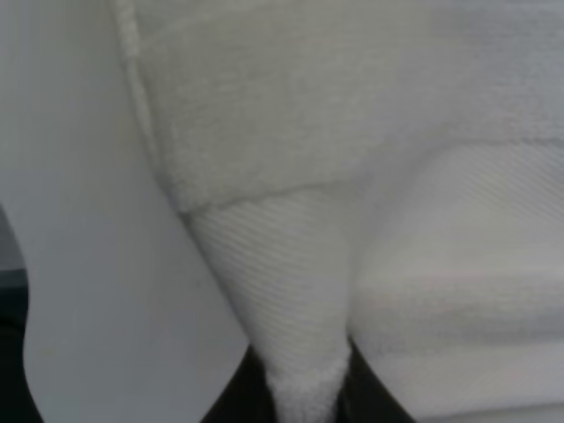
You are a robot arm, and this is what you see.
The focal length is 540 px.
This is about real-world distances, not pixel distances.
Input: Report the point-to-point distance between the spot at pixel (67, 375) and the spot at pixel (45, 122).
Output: 9.8 cm
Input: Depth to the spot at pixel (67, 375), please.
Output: 20.2 cm
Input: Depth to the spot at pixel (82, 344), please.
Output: 19.3 cm
